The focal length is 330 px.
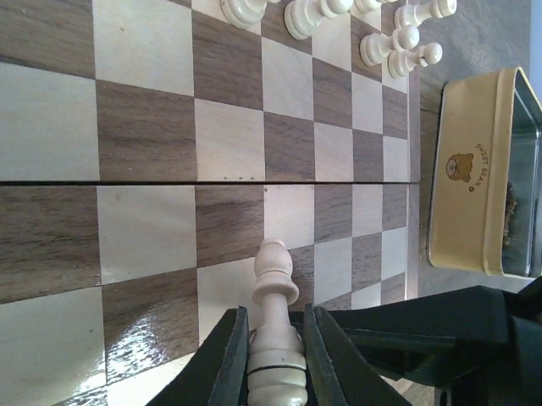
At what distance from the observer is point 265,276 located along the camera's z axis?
0.099m

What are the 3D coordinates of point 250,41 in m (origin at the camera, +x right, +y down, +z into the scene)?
(-0.009, -0.064, 0.128)

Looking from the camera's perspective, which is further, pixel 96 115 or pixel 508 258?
pixel 508 258

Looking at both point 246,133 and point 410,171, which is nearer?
point 246,133

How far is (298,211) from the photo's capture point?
0.486ft

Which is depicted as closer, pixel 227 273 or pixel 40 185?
pixel 40 185

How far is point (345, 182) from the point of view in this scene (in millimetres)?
171

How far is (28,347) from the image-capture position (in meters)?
0.083

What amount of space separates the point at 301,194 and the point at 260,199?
0.024 m

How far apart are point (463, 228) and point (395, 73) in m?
0.156

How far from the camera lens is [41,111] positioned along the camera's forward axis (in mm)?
83

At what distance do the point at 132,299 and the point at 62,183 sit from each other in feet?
0.129

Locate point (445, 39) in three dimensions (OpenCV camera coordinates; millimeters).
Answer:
(165, -161, 317)

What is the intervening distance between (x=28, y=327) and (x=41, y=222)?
0.088 ft

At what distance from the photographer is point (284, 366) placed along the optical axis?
7.9 centimetres

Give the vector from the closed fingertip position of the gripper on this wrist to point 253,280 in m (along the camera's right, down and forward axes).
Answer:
(-0.009, -0.005, 0.037)

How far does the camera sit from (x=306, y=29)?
0.455 ft

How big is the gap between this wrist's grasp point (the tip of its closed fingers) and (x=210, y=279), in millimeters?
34

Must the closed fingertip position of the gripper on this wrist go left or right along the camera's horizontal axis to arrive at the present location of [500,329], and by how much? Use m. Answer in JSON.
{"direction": "right", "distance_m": 0.068}

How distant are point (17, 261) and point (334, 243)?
0.127m

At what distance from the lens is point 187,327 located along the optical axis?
0.113 m

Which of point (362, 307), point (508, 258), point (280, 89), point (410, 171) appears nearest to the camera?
point (280, 89)

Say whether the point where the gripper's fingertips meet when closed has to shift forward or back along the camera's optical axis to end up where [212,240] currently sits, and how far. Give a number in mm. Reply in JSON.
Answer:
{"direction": "forward", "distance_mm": 23}

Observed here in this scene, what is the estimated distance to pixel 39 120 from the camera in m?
0.083

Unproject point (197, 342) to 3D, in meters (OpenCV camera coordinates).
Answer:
(-0.027, 0.048, 0.116)

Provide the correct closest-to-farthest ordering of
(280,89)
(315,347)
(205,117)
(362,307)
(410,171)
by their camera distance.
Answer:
(315,347)
(205,117)
(280,89)
(362,307)
(410,171)

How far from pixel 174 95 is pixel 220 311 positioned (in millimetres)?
77
